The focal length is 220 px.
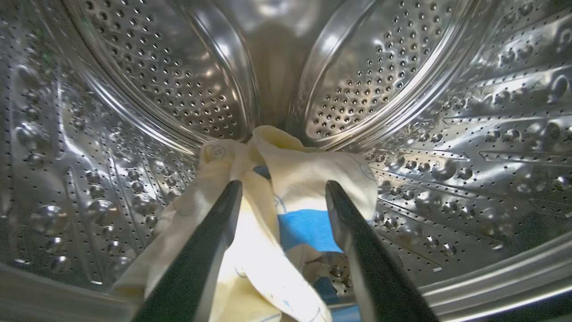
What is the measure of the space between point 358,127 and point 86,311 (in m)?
0.30

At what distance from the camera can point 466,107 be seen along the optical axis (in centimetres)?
22.2

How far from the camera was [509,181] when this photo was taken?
17.8 cm

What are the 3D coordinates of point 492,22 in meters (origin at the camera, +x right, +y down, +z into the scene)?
(0.206, -0.133, 0.201)

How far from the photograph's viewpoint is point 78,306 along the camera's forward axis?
114 millimetres

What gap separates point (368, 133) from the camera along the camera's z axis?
0.933 ft

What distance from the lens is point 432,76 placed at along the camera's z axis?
248mm

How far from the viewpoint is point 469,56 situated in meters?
0.22

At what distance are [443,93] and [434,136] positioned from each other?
0.05m

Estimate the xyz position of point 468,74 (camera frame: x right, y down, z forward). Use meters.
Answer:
(0.196, -0.088, 0.223)

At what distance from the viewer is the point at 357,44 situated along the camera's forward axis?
0.831 feet

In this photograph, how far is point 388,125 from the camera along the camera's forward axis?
0.28 metres

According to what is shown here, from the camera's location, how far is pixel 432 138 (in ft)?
0.80

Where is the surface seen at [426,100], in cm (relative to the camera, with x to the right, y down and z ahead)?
(16.8, -6.7, 25.5)

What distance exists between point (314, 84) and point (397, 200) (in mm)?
170

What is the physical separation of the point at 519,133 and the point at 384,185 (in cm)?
12.8
